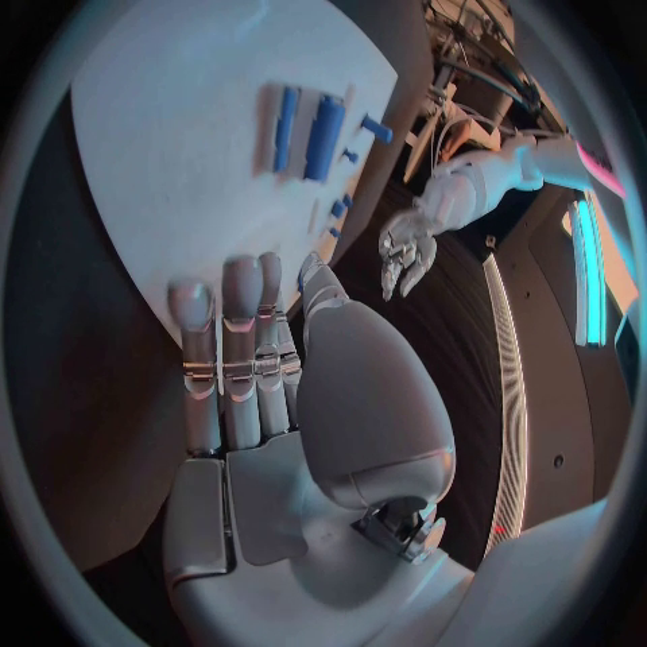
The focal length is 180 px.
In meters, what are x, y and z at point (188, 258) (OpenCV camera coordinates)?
(-0.091, -0.036, 0.105)

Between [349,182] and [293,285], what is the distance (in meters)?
0.183

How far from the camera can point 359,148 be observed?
0.229 metres

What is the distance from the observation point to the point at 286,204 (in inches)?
6.98

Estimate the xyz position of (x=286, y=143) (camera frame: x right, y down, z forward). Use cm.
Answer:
(-2.4, -10.7, 10.9)

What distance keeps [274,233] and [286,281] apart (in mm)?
113

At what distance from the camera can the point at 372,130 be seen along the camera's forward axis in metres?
0.180

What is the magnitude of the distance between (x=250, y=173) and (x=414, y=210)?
0.328 metres

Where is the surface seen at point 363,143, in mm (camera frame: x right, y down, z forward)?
(71, -227, 229)

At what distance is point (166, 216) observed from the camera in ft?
0.245

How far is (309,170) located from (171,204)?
0.375 feet

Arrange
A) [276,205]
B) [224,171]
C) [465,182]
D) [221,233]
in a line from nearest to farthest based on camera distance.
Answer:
[224,171] → [221,233] → [276,205] → [465,182]

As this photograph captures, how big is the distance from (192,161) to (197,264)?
63 millimetres

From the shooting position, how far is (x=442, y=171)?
26.1 cm

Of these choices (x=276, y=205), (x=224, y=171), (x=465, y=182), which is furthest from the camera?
(x=465, y=182)

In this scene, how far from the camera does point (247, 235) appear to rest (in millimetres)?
152

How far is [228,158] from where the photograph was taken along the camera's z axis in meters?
0.090

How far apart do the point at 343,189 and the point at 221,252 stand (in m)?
0.227

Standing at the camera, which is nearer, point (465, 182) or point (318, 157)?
point (318, 157)

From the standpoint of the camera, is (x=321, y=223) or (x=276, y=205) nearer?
(x=276, y=205)

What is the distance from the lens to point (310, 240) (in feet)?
0.956

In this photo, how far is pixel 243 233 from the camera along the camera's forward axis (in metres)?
0.146

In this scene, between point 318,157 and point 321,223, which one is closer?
point 318,157
